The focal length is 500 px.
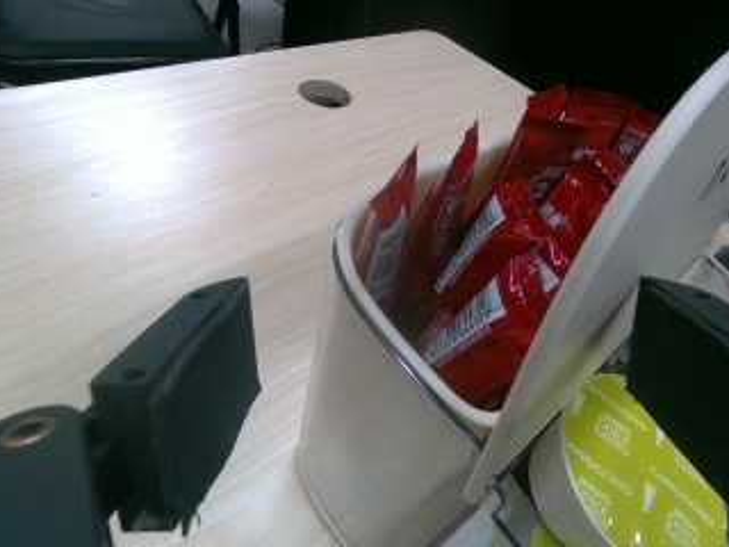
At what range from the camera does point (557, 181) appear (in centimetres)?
18.5

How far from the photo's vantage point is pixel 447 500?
0.12 m

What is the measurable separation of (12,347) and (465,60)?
53.6 centimetres

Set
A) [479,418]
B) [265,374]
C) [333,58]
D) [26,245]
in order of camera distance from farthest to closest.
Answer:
[333,58] > [26,245] > [265,374] > [479,418]

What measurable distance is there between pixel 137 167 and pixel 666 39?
2.802 feet

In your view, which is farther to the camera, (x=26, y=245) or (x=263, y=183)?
(x=263, y=183)

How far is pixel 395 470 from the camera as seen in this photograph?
141 mm

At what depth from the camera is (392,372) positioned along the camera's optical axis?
11.8cm

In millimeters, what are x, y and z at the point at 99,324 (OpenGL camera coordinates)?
(-134, -26, -257)

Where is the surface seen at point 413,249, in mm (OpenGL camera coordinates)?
(16, 8, -157)

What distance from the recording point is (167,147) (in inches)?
14.26

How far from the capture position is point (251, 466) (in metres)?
0.22

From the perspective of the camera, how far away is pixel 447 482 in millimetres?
119

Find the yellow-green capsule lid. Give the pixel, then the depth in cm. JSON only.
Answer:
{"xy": [639, 479], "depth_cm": 13.0}

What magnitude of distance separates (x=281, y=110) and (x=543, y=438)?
0.36m

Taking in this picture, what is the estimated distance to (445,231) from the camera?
14.9cm

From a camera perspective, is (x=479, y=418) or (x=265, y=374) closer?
(x=479, y=418)

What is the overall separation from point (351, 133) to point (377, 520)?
330mm
